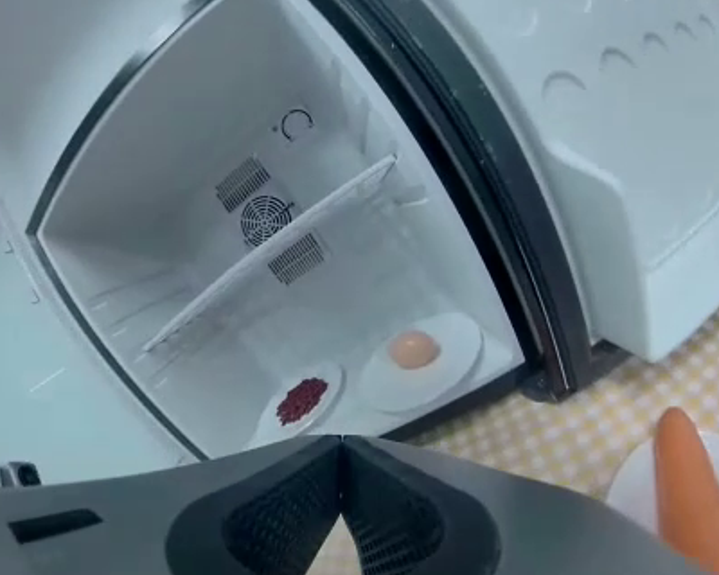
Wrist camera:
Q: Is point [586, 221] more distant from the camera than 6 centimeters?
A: Yes.
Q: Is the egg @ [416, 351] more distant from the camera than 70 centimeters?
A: No.
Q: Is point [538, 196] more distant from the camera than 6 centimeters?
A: Yes.
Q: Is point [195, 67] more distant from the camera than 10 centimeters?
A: Yes.
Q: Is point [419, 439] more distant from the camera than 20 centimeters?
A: Yes.
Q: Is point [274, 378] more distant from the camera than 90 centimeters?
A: No.
